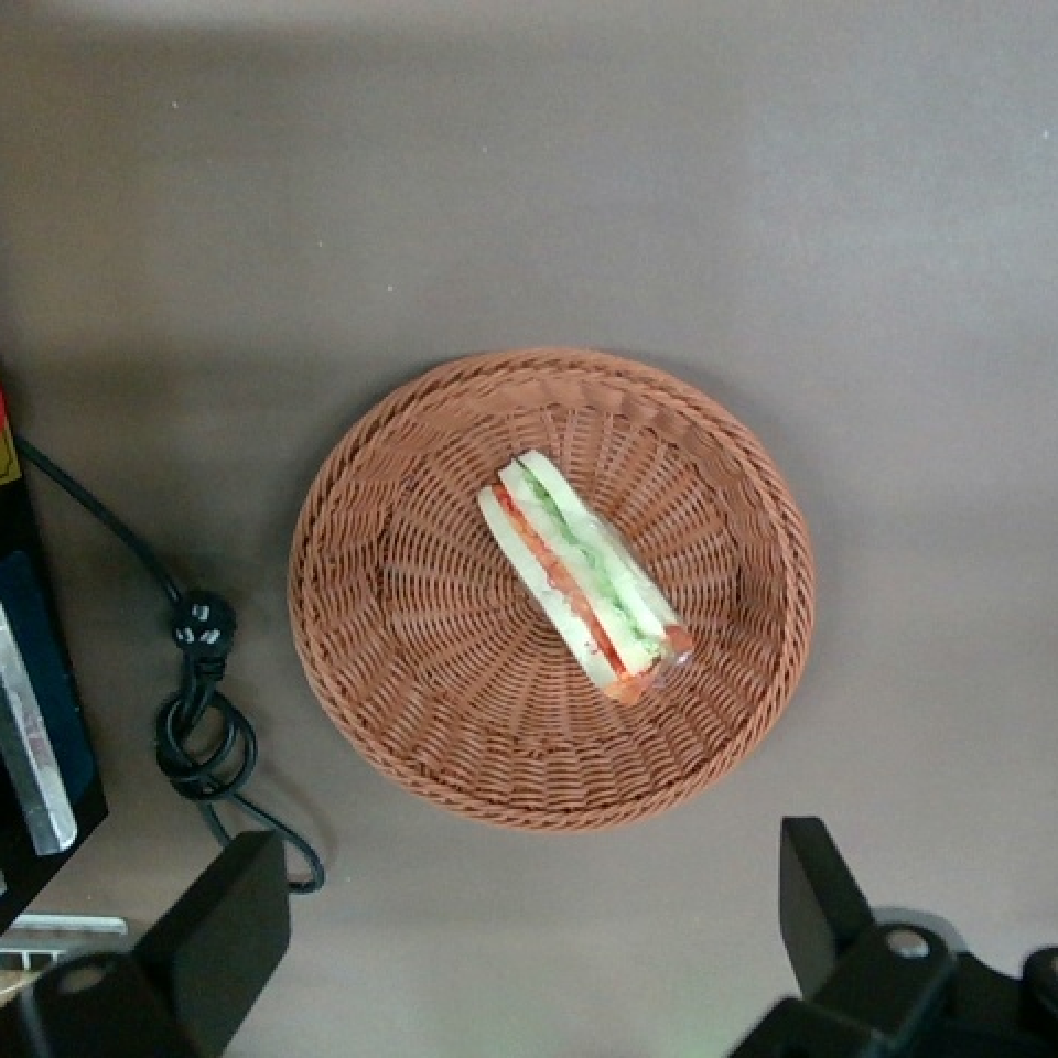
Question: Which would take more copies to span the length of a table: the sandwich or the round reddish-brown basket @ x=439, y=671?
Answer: the sandwich

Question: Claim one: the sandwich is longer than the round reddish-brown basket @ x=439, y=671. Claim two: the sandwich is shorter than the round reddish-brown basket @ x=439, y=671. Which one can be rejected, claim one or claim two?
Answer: claim one

